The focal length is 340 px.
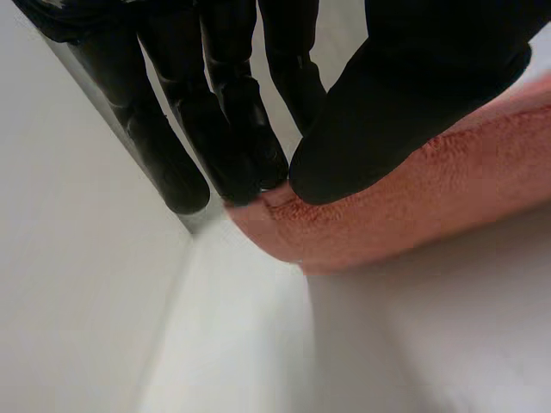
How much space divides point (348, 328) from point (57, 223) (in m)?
0.347

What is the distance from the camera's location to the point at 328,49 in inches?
25.44

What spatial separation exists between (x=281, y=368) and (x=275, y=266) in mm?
156

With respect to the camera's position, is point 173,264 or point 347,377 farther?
point 173,264

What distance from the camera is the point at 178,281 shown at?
1.810 feet

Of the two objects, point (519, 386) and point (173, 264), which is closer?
point (519, 386)

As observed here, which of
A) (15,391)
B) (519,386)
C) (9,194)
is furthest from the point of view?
(9,194)

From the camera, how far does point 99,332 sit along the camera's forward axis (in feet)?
1.199

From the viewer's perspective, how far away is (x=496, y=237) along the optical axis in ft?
0.838

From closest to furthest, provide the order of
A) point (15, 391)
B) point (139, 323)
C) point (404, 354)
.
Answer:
point (404, 354) → point (15, 391) → point (139, 323)

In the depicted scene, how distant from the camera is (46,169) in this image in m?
0.425

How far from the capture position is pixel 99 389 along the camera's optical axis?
329mm

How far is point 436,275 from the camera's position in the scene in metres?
0.258

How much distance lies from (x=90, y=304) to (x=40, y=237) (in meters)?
0.090

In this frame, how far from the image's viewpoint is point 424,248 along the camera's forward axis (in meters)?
0.286

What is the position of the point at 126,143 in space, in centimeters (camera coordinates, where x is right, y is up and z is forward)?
(-29.6, 13.1, 66.7)

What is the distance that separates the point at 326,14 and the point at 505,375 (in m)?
0.636

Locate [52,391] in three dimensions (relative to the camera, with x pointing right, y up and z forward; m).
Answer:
(-0.193, -0.157, 0.289)

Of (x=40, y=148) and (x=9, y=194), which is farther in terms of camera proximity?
(x=40, y=148)

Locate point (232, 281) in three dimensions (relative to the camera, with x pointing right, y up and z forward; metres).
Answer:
(-0.057, -0.095, 0.444)

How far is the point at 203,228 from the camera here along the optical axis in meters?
0.718

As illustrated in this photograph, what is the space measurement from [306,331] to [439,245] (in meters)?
0.134

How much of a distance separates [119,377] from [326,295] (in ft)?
0.787
